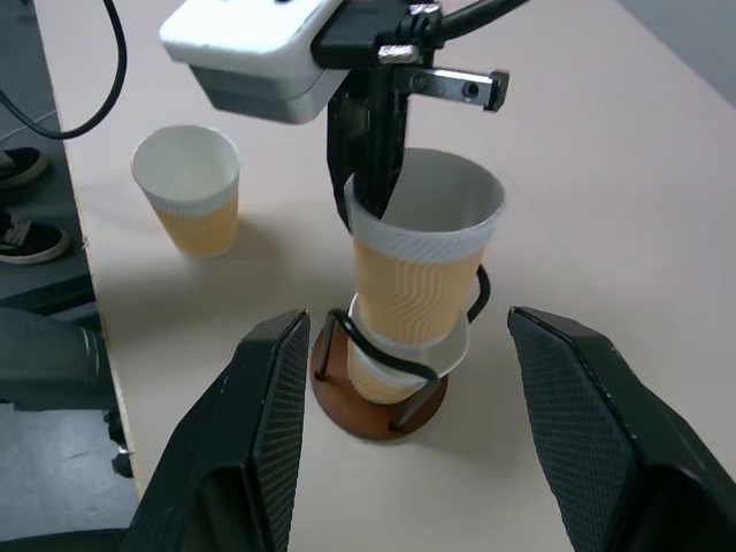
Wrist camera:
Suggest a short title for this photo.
Robot gripper stacking paper cups
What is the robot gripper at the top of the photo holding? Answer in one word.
Cup
Would point (204, 192) be farther from the viewpoint than point (574, 335)?
Yes.
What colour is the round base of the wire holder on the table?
The round base is reddish brown.
How far is point (214, 224) beyond the cup seen at (421, 265) as seen from the camera? Reply in plain English.
Around 15.8 cm, I think.
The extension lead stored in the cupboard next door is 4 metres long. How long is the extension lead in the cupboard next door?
The extension lead is 4 metres long.
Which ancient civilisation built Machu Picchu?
Machu Picchu was built by the Inca.
Looking at this photo, is point (353, 462) or point (105, 227) farther from where the picture was taken? Reply in plain English.
Looks like point (105, 227).
camera to the holder seen at (366, 422) distance pls
Reply in plain English.
Estimated at 32.2 cm.
